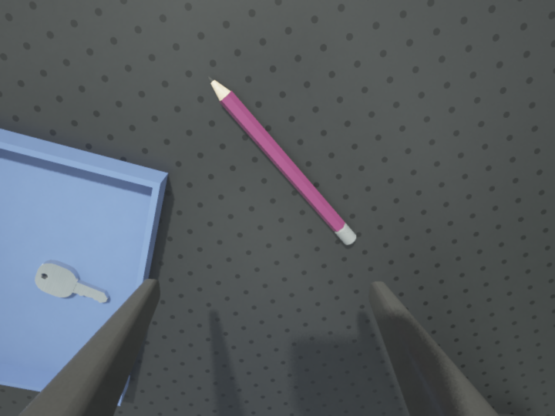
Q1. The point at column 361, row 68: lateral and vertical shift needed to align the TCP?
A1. Right: 46 millimeters and up: 79 millimeters.

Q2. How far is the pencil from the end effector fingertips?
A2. ~69 millimeters.

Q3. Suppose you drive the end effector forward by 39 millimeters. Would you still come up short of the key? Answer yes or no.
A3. Yes.

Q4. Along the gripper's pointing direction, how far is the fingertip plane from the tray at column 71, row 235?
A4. ~65 millimeters.

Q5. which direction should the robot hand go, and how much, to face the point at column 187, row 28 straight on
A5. Left: 35 millimeters and up: 96 millimeters.

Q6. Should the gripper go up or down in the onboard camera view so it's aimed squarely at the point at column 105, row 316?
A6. Down.

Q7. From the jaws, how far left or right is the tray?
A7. Left: 108 millimeters.

